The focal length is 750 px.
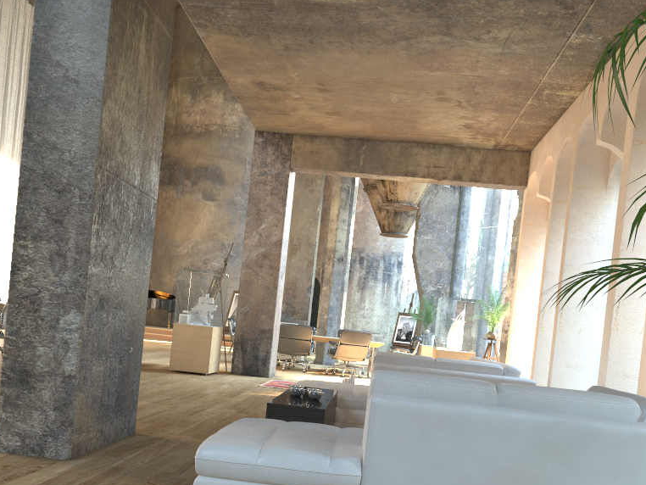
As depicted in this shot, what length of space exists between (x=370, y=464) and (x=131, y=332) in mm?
2457

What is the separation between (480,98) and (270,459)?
24.2 ft

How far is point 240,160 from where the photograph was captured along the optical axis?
26092mm

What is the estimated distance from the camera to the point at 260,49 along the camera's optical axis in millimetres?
8556

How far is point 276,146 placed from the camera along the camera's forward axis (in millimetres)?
12011

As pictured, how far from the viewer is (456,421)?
2915mm

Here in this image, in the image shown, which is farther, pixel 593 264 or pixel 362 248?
pixel 362 248

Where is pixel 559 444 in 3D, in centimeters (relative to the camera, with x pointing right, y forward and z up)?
(93, 287, -79)

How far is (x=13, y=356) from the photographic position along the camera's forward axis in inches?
159

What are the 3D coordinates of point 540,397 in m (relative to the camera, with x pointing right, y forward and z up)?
(0.89, 3.02, -0.63)

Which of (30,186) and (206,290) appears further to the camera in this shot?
(206,290)

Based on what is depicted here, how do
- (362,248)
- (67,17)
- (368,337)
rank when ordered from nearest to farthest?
(67,17) < (368,337) < (362,248)

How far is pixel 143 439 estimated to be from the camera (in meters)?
4.86

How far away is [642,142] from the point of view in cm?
678

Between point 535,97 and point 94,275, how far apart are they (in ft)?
21.6

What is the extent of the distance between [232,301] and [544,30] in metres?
11.3

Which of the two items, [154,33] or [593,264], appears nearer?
[154,33]

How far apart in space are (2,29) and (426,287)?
40.4 ft

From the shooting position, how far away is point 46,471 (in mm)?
3653

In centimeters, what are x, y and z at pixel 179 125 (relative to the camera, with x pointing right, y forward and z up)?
(-499, 2649, 402)

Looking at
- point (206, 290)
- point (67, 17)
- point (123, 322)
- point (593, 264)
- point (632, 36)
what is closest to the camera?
point (67, 17)

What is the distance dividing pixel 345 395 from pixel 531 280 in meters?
6.18

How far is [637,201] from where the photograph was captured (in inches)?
265
